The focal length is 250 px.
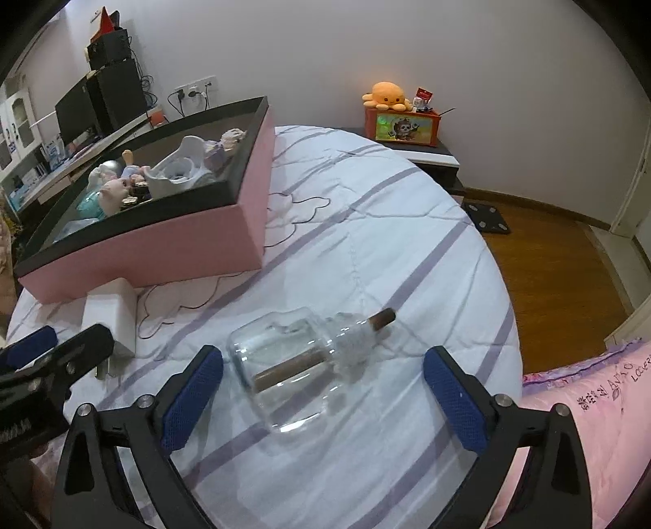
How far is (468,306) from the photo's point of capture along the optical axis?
0.119 meters

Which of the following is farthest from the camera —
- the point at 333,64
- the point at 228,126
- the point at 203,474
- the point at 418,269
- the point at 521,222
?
the point at 521,222

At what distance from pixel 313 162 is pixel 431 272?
0.154 meters

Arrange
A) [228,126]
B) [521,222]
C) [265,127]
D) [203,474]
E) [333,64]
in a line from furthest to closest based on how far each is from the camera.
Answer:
[521,222] > [333,64] > [228,126] > [265,127] > [203,474]

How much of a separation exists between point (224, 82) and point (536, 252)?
6.334 ft

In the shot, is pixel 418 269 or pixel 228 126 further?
pixel 228 126

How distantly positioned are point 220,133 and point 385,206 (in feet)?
0.792

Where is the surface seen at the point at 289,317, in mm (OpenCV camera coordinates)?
(-15, 19, 122)

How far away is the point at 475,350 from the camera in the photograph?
103 mm

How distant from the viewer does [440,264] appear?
13.6 centimetres

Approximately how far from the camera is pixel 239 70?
2.792ft

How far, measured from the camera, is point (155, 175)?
0.144 meters

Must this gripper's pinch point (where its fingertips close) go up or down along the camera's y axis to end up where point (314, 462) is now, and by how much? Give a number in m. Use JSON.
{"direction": "down", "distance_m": 0.036}

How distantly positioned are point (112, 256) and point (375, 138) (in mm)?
1098

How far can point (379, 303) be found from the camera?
123mm

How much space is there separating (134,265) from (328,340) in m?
0.129

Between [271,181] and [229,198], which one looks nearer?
[229,198]

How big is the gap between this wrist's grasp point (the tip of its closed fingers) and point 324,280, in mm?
36

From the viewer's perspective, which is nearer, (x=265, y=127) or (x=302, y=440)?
(x=302, y=440)

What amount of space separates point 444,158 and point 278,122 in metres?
0.824

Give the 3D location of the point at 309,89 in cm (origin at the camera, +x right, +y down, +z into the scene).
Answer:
(-5.2, -90.6, 95.2)

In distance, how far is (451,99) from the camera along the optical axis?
900 mm

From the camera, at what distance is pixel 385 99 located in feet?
2.663

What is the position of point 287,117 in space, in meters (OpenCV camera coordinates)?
(-0.169, -0.812, 1.070)

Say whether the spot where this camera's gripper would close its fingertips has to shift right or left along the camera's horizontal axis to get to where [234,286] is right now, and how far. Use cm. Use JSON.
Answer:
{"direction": "left", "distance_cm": 5.0}

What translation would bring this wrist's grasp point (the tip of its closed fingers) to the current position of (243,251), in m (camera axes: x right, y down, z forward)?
(-0.044, -0.052, 0.004)

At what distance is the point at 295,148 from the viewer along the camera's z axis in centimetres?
24.3
